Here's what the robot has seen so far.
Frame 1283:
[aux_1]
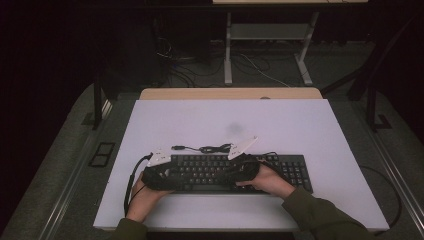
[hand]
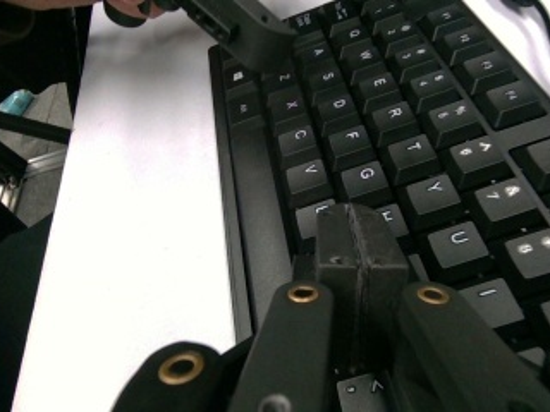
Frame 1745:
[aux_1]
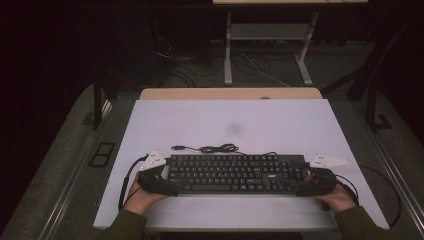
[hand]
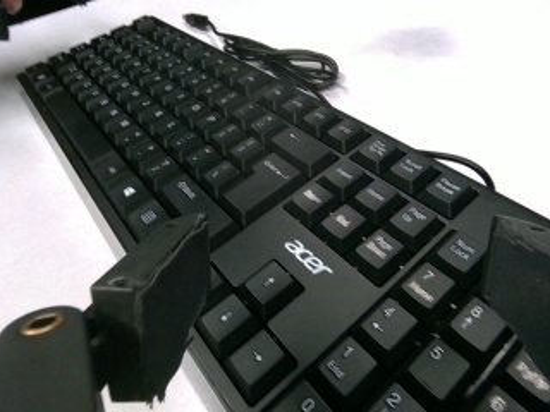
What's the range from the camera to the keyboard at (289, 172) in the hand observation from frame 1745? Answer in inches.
6.8 in.

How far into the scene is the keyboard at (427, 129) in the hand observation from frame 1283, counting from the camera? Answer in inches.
5.4 in.

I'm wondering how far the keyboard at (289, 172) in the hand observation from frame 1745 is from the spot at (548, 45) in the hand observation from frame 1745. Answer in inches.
8.5 in.

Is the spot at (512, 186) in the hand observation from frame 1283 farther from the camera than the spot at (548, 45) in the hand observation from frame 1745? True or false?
False.

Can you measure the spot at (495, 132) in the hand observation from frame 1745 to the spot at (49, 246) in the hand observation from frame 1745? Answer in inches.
9.4 in.

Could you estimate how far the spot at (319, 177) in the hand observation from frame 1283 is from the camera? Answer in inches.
5.4 in.

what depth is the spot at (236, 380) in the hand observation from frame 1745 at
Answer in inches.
4.7 in.

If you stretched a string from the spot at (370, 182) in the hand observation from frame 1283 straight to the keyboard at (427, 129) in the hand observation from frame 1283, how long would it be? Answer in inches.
1.3 in.

